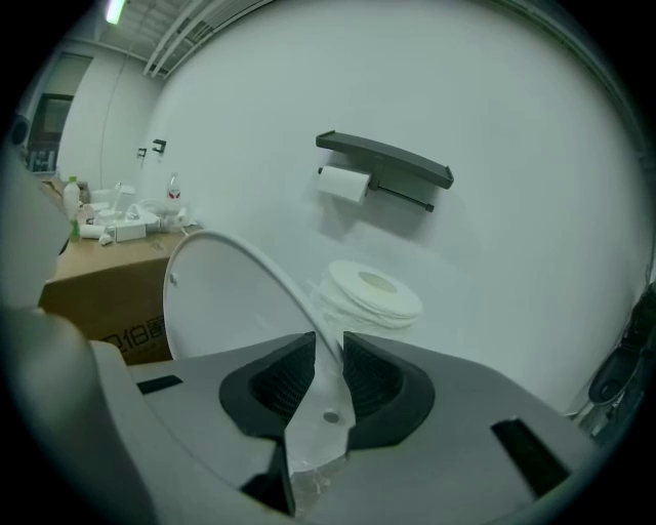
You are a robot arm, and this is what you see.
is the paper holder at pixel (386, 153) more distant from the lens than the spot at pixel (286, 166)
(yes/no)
No

